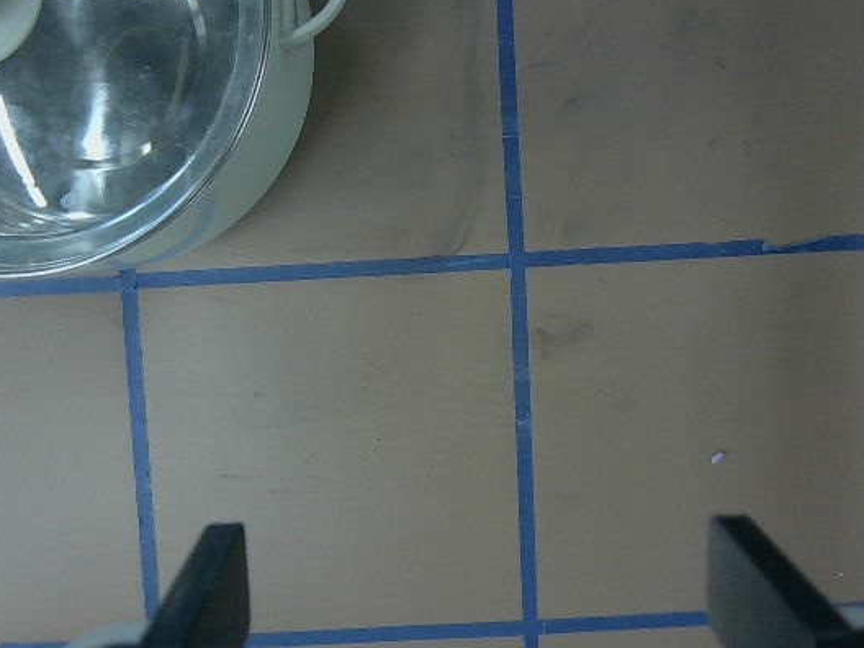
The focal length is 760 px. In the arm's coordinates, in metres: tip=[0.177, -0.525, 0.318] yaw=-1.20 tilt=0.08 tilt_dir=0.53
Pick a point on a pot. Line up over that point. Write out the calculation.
Pot: at (279, 92)
Where the gripper would land: (442, 341)
Gap right in the picture ≈ -0.079 m
Gap up in the picture ≈ 0.136 m
Picture right, in the arm's axes = (cos(yaw), sin(yaw)) = (cos(-1.20), sin(-1.20)) = (0.362, -0.932)
Picture up, in the arm's axes = (-sin(yaw), cos(yaw)) = (0.932, 0.362)
Move = gap right · picture right + gap up · picture up = -0.079 · (0.362, -0.932) + 0.136 · (0.932, 0.362) = (0.098, 0.123) m
New position = tip + move = (0.177, -0.525) + (0.098, 0.123) = (0.275, -0.402) m
Length of the move = √(0.098² + 0.123²) = 0.157 m
Lined up to begin with (within 0.02 m)? 0.157 ≥ 0.02, so no
